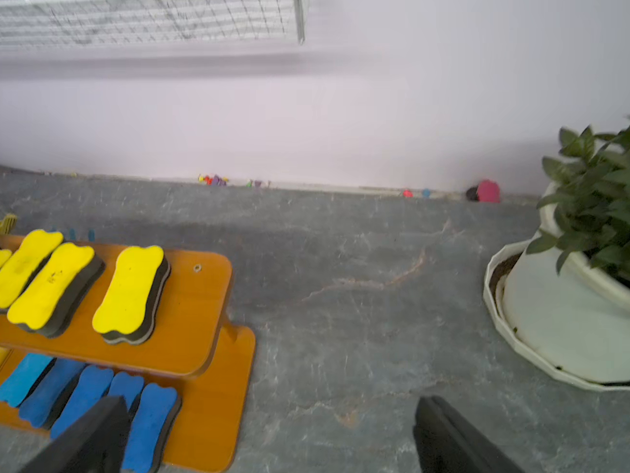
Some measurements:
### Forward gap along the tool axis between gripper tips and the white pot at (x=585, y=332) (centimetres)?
Approximately 15.1 centimetres.

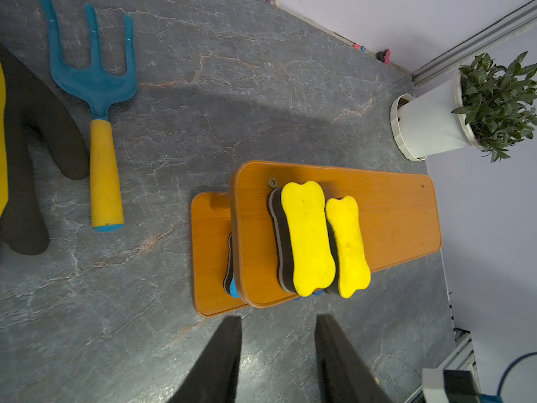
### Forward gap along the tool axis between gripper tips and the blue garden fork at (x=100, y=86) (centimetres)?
Approximately 19.1 centimetres.

